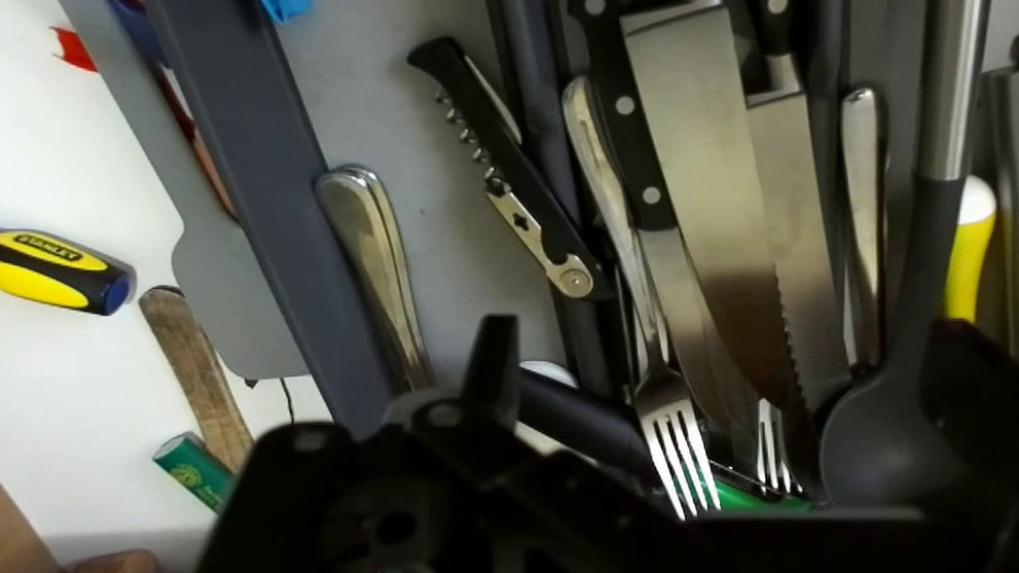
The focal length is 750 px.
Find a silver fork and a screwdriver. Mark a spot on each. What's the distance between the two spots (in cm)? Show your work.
Silver fork: pixel (679, 436), depth ≈ 35.6 cm
Screwdriver: pixel (29, 261), depth ≈ 34.1 cm
Gap in the image plane ≈ 30.7 cm
Depth gap = 35.6 - 34.1 = 1.5 cm
Straight-line distance = √(gap in the image plane² + depth gap²) = √(30.7² + 1.5²) = 30.7 cm
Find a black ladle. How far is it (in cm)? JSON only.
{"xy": [887, 436], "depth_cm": 35.2}
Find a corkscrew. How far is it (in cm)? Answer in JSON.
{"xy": [517, 179], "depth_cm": 30.5}
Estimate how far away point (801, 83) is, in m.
0.28
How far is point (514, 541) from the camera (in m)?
0.09
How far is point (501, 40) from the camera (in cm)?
27.9
